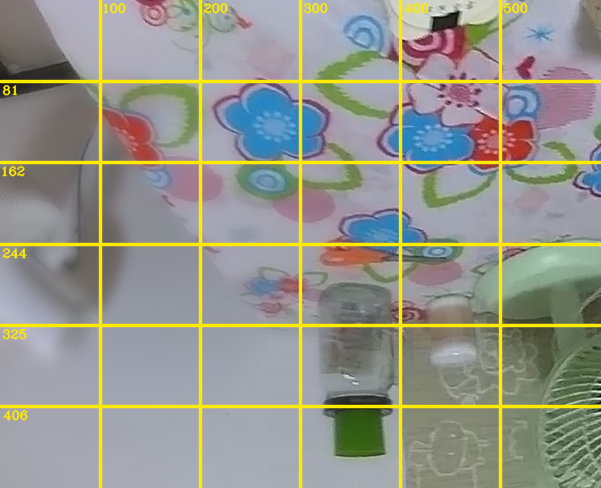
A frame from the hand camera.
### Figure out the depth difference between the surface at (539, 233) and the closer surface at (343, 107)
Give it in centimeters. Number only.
13.6

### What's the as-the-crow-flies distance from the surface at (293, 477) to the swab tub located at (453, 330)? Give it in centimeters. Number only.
27.7

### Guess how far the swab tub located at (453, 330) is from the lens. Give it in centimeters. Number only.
59.3

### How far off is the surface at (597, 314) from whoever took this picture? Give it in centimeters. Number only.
61.7

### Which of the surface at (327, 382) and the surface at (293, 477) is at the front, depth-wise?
surface at (327, 382)

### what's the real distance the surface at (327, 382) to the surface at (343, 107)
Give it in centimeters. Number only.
31.2

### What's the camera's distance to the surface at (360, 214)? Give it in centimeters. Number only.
45.8

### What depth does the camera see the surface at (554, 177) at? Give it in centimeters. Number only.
40.1

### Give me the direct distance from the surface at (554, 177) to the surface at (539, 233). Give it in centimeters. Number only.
9.4

